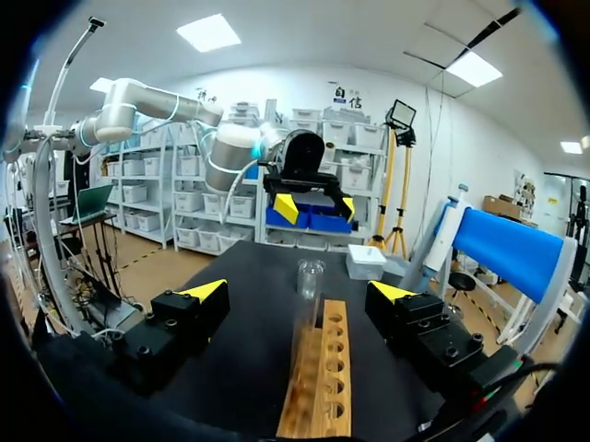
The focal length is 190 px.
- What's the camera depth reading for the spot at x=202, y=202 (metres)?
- About 2.26 metres.
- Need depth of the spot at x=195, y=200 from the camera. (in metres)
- About 2.09 metres.
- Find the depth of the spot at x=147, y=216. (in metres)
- About 2.26 metres.
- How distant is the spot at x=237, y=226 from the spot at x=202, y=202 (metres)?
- About 0.56 metres.
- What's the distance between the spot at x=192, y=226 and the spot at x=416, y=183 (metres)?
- About 3.04 metres.
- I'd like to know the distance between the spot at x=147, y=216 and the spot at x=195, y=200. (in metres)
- About 1.07 metres.
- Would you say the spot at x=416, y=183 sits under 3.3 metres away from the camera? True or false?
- True.
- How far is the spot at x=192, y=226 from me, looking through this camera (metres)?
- About 2.38 metres.
